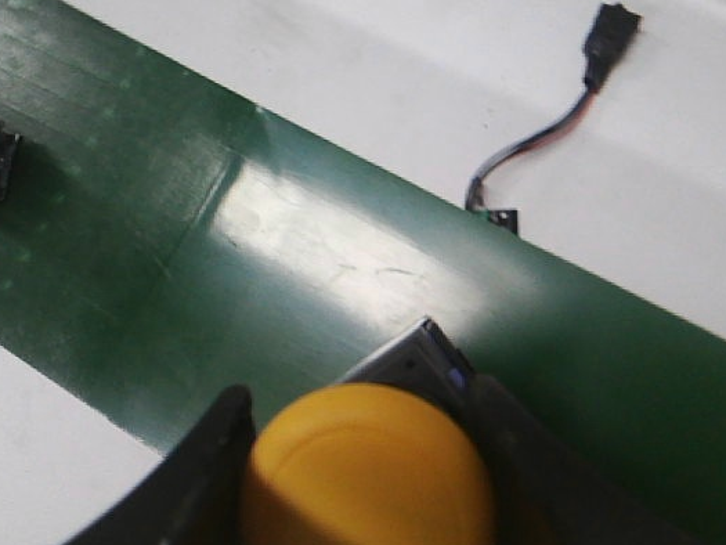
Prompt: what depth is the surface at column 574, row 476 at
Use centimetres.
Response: About 8.2 cm

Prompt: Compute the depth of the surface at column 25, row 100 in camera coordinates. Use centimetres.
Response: About 31.5 cm

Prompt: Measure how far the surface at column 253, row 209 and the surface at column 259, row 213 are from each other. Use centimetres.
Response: About 0.3 cm

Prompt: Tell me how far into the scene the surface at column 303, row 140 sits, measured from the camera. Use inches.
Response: About 11.3 in

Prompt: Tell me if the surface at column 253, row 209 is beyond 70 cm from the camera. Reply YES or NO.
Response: NO

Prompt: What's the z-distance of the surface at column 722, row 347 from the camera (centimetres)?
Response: About 24.7 cm

